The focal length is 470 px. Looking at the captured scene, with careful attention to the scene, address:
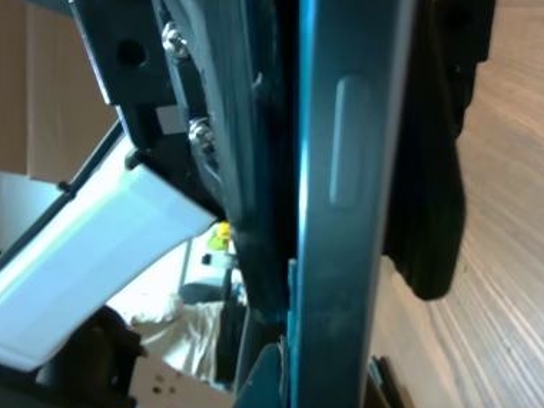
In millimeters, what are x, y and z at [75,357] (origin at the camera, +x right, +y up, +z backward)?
(-139, -109, -347)

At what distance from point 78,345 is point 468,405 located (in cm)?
35.7

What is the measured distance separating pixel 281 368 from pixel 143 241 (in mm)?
184

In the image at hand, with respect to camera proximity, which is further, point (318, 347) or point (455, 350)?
point (455, 350)

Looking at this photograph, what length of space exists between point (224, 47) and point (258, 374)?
5.2 centimetres

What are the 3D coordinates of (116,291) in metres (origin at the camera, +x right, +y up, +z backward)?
(-0.088, -0.050, -0.277)

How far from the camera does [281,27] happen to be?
65 millimetres

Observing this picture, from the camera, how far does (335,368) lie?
2.48 inches

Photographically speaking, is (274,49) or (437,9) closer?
(274,49)

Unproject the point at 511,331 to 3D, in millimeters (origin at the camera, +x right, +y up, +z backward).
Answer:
(215, -115, -398)

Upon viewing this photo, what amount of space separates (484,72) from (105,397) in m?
0.488

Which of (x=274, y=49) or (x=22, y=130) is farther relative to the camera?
(x=22, y=130)

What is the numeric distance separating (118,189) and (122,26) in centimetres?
12.7

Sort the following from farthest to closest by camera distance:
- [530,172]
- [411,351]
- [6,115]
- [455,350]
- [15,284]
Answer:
1. [6,115]
2. [411,351]
3. [455,350]
4. [530,172]
5. [15,284]

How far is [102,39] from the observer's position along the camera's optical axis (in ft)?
0.386

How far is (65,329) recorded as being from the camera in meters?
0.297

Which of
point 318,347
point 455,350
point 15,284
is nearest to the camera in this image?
point 318,347

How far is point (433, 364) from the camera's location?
0.513 metres

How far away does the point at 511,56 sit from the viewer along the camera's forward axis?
458mm

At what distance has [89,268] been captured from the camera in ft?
0.870

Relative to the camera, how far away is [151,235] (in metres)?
0.247

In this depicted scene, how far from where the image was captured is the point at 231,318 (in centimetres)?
204.1

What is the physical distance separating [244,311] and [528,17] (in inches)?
70.77
